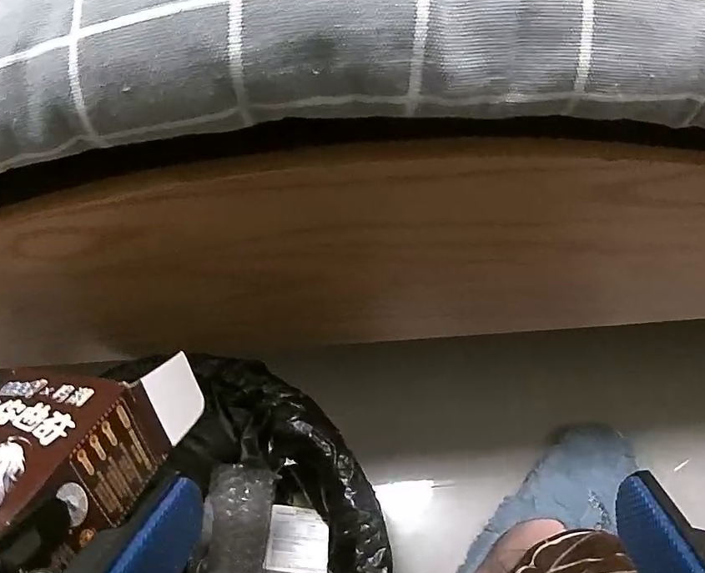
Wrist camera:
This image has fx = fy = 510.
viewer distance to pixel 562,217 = 215 mm
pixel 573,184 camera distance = 195 mm
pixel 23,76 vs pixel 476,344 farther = Pixel 476,344
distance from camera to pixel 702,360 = 538 mm
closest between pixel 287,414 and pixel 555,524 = Pixel 287,414
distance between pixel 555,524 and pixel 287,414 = 282 mm
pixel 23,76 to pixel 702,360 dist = 700 mm
